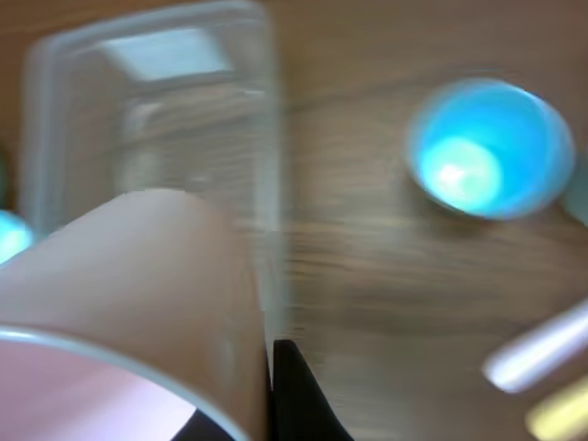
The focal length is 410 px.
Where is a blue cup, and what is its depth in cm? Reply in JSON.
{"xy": [491, 141], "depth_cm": 24.8}
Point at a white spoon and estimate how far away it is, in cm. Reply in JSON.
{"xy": [521, 364], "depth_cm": 28.7}
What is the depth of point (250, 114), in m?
0.363
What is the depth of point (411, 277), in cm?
31.4
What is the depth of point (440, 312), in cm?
30.6
